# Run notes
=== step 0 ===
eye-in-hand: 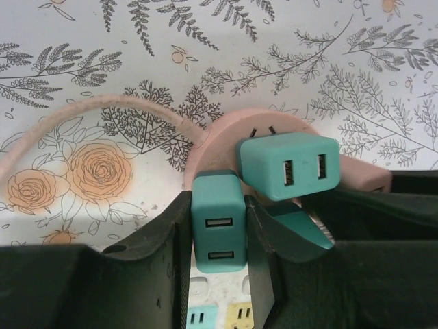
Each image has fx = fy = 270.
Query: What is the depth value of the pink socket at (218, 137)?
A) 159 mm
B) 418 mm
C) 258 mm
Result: A
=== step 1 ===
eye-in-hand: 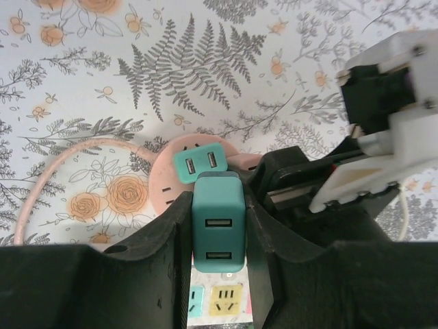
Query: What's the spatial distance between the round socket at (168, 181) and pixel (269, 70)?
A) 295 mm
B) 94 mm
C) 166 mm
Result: C
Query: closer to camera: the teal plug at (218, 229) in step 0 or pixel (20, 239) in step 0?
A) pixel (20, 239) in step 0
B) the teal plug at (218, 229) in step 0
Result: B
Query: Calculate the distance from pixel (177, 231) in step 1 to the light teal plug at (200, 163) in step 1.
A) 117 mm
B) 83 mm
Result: A
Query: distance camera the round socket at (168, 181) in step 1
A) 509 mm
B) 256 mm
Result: B
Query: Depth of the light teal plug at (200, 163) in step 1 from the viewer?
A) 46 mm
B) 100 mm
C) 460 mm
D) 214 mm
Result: D
